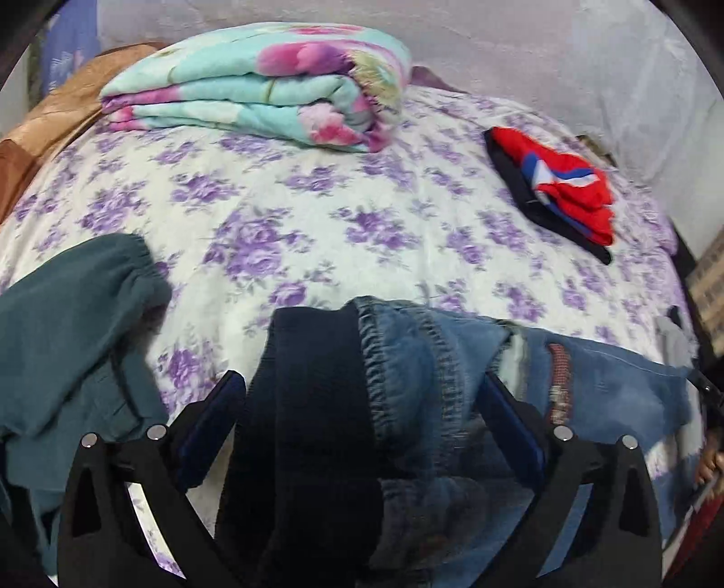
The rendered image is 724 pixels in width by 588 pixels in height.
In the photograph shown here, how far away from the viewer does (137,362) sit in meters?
0.110

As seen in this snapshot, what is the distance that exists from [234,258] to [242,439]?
11.2cm

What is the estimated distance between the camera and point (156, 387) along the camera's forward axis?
110 millimetres

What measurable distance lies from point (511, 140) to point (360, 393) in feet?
1.478

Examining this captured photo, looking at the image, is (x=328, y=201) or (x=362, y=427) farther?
(x=328, y=201)

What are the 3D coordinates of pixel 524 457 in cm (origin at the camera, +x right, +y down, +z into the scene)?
(5.2, 5.0, 6.6)

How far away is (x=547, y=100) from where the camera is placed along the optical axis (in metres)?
0.423

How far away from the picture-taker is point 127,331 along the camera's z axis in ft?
0.355

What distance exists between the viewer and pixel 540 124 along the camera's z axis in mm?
436

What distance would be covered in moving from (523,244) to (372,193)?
0.621 ft

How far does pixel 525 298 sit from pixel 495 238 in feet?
0.242

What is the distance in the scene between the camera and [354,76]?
0.210 metres

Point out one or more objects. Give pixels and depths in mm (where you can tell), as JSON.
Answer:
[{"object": "bed", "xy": [317, 217], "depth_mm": 199}, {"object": "jeans", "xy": [407, 376]}]

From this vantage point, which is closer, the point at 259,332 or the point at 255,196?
the point at 259,332

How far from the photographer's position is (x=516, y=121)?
0.442m

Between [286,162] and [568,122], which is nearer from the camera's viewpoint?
[286,162]

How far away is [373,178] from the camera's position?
0.791 feet

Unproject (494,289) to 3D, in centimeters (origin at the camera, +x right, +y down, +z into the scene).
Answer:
(11.8, -0.7, 22.3)
